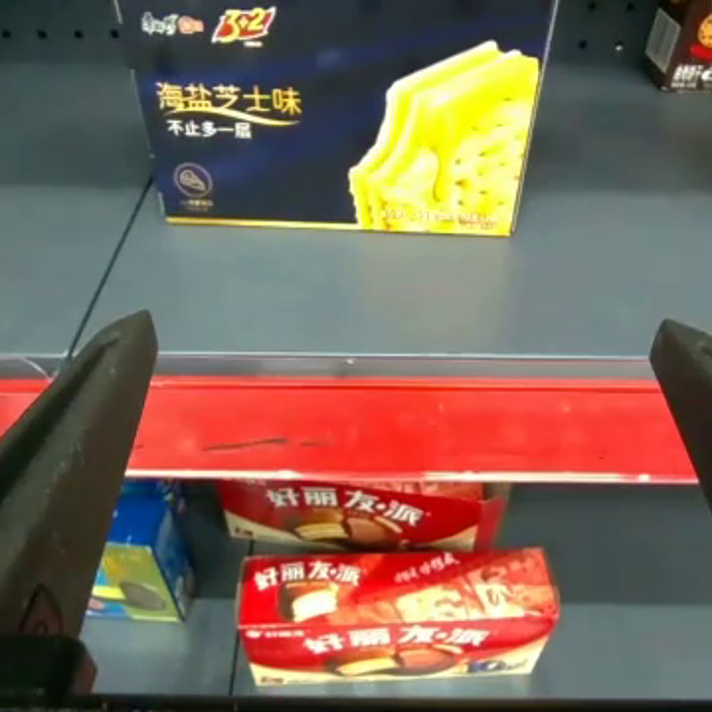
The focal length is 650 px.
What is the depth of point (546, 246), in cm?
30.9
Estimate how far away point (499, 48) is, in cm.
26.0
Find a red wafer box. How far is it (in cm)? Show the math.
Pixel: (408, 614)
Edges: (240, 622), (558, 609)
Size in pixels = sqrt((558 - 240)**2 + (622 - 609)**2) = 318 px
Real size ~ 24.4 cm
Depth = focal length * real size / size in pixels = 650 * 24.4 / 318 = 49.9 cm
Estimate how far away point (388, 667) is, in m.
0.529
